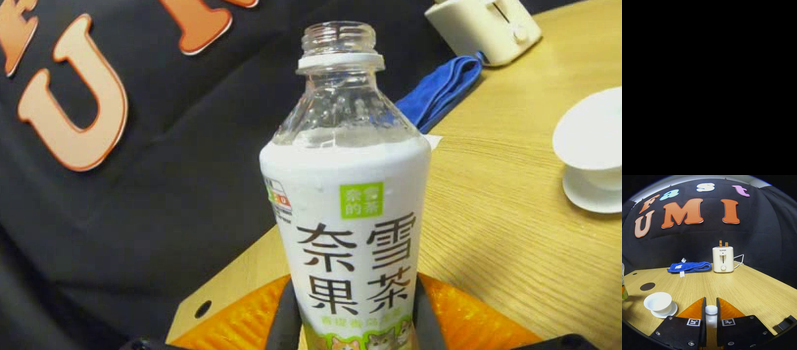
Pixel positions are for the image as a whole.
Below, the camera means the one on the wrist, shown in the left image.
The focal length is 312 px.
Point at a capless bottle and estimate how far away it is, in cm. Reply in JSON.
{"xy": [349, 227], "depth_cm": 9.3}
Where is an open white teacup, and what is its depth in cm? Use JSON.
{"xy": [610, 136], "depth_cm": 16.3}
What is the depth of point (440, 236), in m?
0.290
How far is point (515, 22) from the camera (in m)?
0.463
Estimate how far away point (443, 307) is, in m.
0.108
